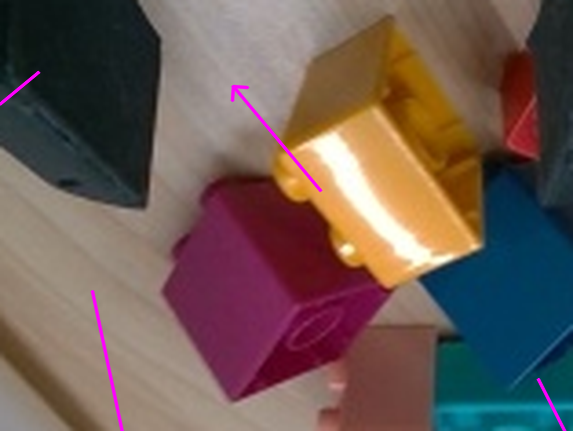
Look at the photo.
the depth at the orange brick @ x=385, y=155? Approx. 119mm
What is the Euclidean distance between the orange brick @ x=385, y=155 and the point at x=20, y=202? Approx. 93mm
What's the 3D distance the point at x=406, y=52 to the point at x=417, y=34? Approx. 5mm
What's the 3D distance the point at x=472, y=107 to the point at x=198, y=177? Approx. 58mm
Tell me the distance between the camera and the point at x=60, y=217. Approx. 179mm
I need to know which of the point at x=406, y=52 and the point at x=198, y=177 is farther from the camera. The point at x=198, y=177
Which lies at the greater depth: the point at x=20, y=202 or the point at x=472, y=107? The point at x=20, y=202
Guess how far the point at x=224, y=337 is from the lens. Approx. 155mm
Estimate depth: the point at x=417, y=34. Approx. 138mm
